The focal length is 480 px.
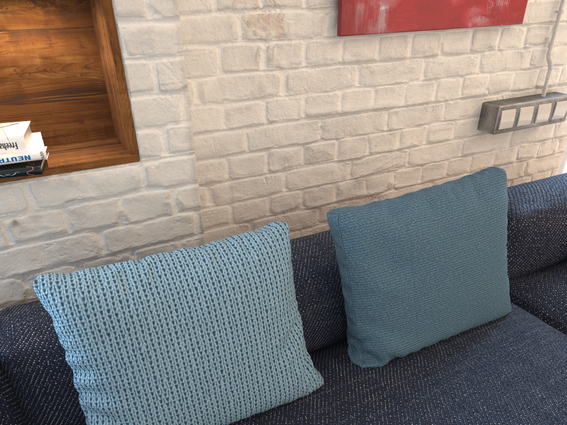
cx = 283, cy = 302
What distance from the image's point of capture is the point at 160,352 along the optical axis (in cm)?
93

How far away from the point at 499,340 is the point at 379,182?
74 centimetres

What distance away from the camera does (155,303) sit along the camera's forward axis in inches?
36.3

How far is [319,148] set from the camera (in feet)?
5.15

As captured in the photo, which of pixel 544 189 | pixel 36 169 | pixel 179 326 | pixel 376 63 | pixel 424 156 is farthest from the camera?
pixel 424 156

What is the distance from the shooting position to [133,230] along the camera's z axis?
1233 mm

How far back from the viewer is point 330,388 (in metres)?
1.17

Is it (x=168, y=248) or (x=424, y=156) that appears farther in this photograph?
(x=424, y=156)

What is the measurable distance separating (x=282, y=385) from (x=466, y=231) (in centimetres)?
60

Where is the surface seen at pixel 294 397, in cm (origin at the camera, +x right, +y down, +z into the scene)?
(2, 22, 110)

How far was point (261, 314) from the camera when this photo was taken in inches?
39.6

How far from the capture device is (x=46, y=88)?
3.75 feet

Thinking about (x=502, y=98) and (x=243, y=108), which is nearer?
(x=243, y=108)

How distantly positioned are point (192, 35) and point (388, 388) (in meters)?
1.01

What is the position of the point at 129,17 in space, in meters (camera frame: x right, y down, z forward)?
(-0.32, -0.59, 1.00)

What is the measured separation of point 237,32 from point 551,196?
1.14 metres

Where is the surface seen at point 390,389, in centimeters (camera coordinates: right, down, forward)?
(26, 21, 116)

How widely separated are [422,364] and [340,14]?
0.99 meters

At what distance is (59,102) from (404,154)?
3.74ft

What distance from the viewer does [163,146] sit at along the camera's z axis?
1.16 metres

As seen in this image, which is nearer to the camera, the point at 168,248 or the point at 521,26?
the point at 168,248

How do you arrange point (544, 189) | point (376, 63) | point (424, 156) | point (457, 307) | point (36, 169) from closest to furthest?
point (36, 169) < point (457, 307) < point (376, 63) < point (544, 189) < point (424, 156)

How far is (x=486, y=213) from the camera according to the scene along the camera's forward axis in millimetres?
1233
